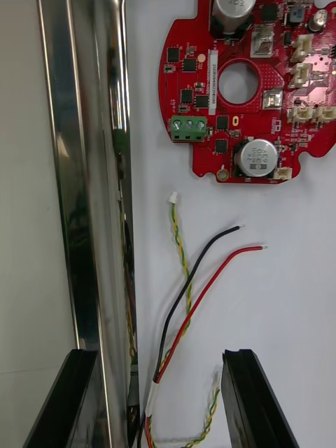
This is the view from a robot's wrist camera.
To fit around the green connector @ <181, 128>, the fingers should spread 15 millimeters.
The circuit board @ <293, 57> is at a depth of 119 millimeters.
